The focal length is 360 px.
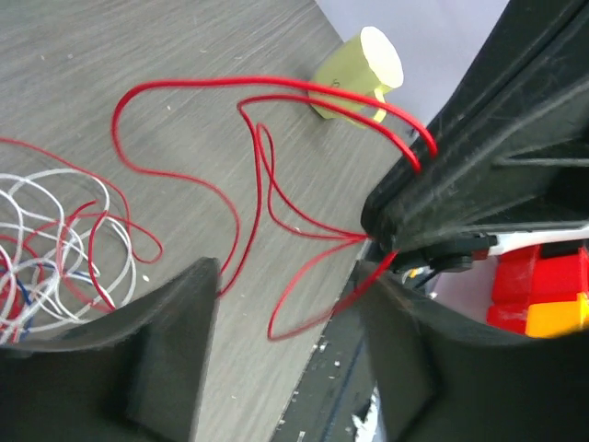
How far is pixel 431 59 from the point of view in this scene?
0.619 meters

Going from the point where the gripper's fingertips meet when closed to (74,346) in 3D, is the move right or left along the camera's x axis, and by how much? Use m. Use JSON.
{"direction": "left", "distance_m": 0.030}

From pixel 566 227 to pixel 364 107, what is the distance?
389 millimetres

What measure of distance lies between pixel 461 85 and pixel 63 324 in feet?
0.955

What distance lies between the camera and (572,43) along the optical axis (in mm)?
87

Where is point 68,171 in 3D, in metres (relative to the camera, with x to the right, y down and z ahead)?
(-0.183, -0.041, 0.288)

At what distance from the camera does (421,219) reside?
9.4 centimetres

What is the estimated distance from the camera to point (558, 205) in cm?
12.0

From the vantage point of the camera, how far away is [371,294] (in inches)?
4.81

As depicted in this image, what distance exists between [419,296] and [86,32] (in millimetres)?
375

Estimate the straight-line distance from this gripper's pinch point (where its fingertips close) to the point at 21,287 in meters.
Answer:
0.212

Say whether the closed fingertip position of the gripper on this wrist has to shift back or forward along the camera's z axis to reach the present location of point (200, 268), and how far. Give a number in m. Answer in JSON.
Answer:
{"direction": "back", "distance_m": 0.025}

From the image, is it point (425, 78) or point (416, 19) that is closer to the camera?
point (416, 19)

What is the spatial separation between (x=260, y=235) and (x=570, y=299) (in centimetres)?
52.9

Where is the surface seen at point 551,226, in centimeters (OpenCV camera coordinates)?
(8.2, 0.1, 11.5)

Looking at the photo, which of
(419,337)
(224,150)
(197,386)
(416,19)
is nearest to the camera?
(419,337)

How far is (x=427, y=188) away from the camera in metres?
0.092

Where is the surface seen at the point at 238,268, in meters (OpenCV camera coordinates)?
(-0.057, 0.046, 0.366)

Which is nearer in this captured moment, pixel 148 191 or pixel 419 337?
pixel 419 337

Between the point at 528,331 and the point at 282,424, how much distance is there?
458 millimetres

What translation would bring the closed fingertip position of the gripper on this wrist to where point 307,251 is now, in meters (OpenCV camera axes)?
(0.018, 0.016, 0.284)

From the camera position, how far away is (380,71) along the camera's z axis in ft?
1.407

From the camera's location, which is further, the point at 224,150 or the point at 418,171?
the point at 224,150

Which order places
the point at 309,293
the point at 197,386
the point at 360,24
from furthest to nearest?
the point at 360,24 > the point at 309,293 > the point at 197,386

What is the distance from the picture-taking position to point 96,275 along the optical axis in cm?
28.2

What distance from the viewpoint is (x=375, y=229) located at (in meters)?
0.101

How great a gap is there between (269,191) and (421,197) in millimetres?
332
